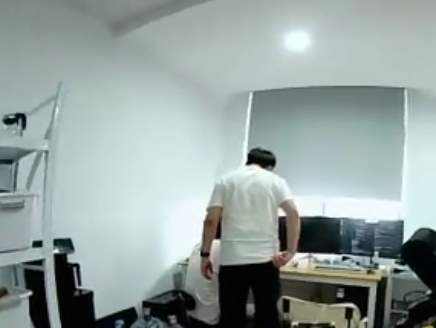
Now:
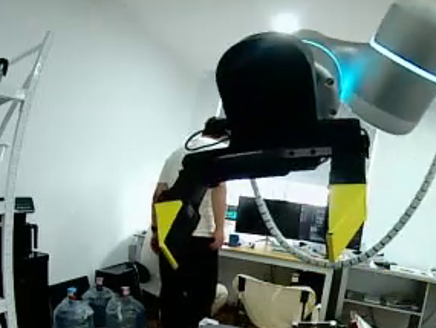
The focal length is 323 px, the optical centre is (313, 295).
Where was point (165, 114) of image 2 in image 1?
[195, 144]
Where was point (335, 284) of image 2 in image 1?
[380, 295]
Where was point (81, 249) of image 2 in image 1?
[127, 281]
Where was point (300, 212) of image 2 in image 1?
[339, 226]
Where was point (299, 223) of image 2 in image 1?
[339, 237]
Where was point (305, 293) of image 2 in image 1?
[348, 309]
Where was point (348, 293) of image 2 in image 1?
[393, 303]
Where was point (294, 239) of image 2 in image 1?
[336, 254]
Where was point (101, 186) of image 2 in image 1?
[140, 220]
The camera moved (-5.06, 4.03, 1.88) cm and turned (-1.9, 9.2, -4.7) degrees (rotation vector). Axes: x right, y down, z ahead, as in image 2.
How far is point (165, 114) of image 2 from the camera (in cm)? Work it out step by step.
Same point in image 1: (195, 144)
Lens distortion: too large to triangulate
Depth by eye ≈ 250.3 cm
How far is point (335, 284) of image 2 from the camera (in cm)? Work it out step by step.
Same point in image 1: (380, 295)
Lens distortion: small
Corrected for the turn = (380, 295) rotated by (1.9, -9.2, 4.7) degrees = (327, 288)
Parallax in x = 327 - 335 = -8 px, too small to triangulate
Depth by eye ≈ 270.9 cm
